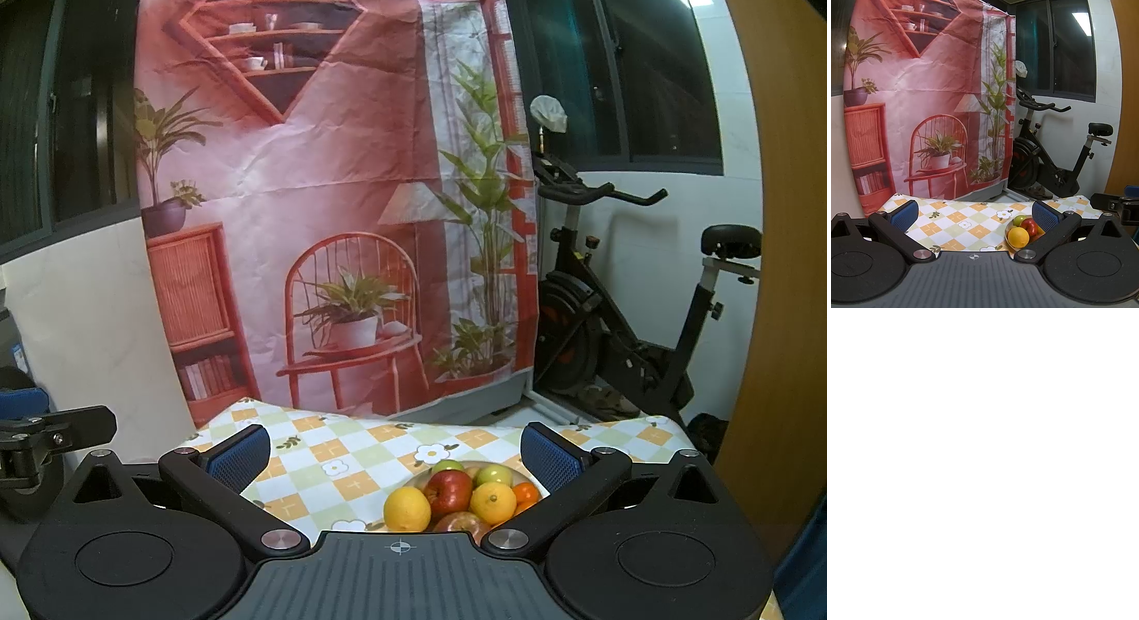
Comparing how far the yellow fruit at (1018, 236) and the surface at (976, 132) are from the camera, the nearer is the yellow fruit at (1018, 236).
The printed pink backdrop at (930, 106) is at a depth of 0.9 m.
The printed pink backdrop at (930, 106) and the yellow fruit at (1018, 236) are 0.8 m apart.
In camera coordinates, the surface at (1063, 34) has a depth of 1.4 m.
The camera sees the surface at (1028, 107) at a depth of 1.3 m.
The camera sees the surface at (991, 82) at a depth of 1.2 m.
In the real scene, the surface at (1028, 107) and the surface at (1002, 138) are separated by 0.3 m, point to point.
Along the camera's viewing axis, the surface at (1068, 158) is 1.6 m out.
